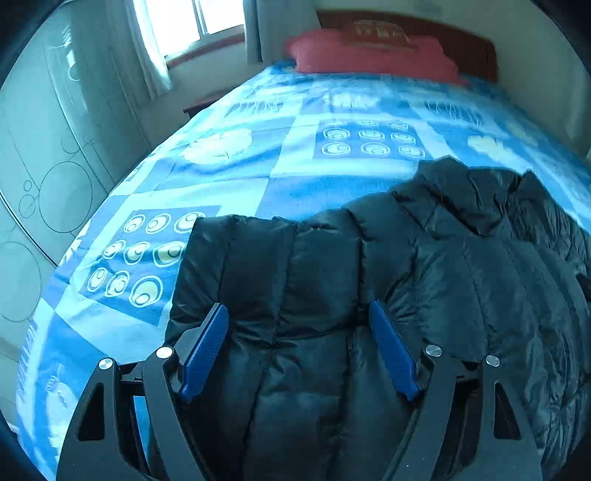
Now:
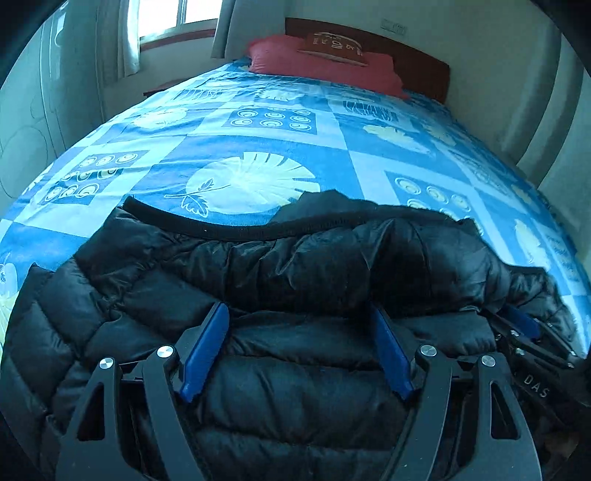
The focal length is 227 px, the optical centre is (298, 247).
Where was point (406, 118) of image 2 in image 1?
[488, 117]
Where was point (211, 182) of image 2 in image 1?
hidden
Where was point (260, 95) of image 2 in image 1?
[333, 103]
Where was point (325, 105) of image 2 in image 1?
[410, 110]
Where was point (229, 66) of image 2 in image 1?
[271, 69]
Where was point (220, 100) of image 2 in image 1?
[286, 114]
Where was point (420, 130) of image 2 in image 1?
[508, 133]
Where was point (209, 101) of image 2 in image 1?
[273, 116]
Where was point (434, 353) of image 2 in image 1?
on the gripper
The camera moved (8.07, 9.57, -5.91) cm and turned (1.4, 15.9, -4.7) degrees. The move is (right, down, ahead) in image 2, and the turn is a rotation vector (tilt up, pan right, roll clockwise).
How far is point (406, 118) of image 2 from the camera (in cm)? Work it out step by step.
In image 1: (488, 117)
Lens distortion: too large to triangulate
Depth ≈ 55.3 cm
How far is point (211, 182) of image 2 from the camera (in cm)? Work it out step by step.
In image 1: hidden, so can't triangulate
Depth ≈ 21.0 cm
